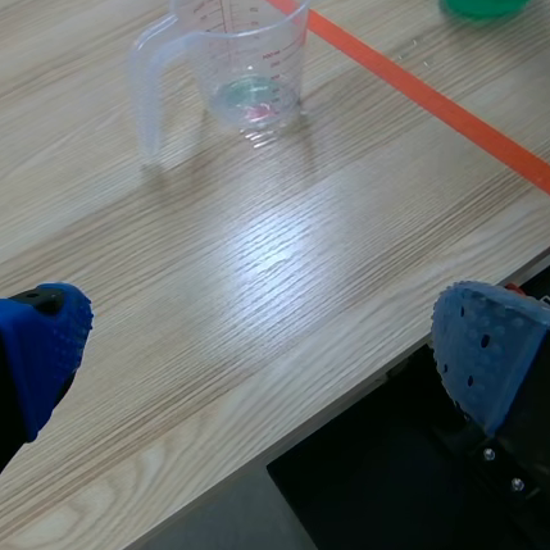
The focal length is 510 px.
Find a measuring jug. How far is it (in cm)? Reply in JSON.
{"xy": [241, 45], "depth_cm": 30.5}
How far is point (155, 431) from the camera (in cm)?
26.8
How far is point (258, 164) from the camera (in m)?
0.356
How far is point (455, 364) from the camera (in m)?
0.108
